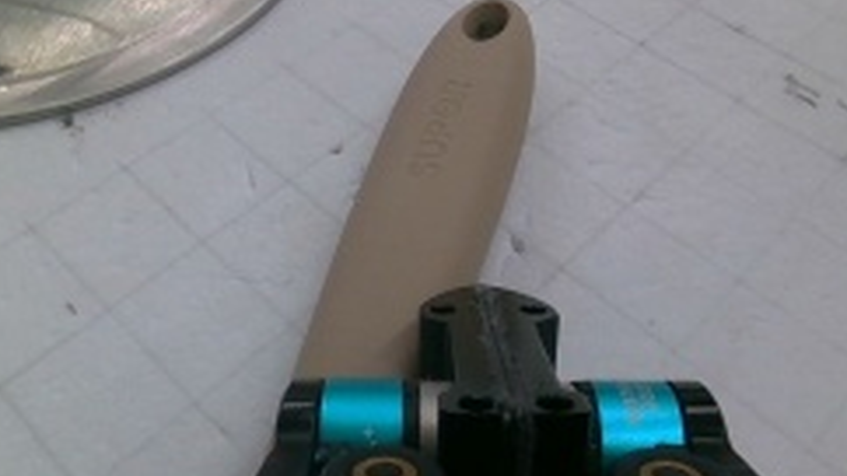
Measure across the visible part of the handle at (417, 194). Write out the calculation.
Physical size ≈ 1.9 cm
Edges: (366, 176), (495, 222)
Apparent size = sqrt((495 - 366)^2 + (222 - 176)^2) = 137 px
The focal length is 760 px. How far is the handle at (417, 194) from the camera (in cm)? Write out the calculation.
Depth = focal length * physical size / apparent size = 760 * 1.9 / 137 = 10.5 cm
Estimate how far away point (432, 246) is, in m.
0.100
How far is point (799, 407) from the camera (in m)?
0.115
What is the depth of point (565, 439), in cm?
7.1
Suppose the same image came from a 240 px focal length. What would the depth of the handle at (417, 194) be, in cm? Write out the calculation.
Depth = focal length * physical size / apparent size = 240 * 1.9 / 137 = 3.3 cm
